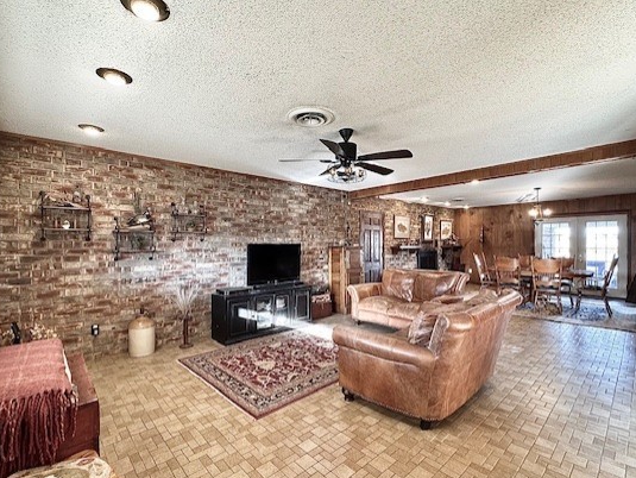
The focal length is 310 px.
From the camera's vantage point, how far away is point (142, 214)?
4.08 metres

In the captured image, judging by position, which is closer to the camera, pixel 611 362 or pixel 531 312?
pixel 611 362

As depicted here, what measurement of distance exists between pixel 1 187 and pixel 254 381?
11.0 feet

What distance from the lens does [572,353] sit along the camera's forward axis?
403 centimetres

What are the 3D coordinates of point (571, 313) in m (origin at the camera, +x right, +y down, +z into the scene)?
(4.93, 1.46, 6.11)

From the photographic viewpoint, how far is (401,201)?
28.7 feet

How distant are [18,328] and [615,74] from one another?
5.47 meters

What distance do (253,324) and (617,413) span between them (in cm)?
405

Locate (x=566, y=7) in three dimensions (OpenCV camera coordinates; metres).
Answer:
(1.20, -1.11, 1.54)

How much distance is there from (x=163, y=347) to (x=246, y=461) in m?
2.73

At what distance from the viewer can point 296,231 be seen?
19.8ft

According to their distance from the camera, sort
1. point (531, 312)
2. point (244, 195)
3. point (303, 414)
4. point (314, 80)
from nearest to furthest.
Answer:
point (314, 80) → point (303, 414) → point (244, 195) → point (531, 312)

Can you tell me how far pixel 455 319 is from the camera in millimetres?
2314

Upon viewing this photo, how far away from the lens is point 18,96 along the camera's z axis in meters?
2.48

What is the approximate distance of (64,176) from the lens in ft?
11.9

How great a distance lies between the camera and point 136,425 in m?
2.45

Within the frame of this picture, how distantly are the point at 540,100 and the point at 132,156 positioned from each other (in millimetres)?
4491

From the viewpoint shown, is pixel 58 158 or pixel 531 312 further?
pixel 531 312

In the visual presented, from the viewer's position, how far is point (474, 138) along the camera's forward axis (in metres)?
3.47

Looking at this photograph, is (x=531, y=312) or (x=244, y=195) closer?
(x=244, y=195)

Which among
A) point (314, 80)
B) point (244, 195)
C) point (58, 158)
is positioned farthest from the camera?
point (244, 195)

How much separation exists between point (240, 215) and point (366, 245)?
3431mm

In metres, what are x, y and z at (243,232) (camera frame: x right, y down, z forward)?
(-1.25, -0.10, 5.21)
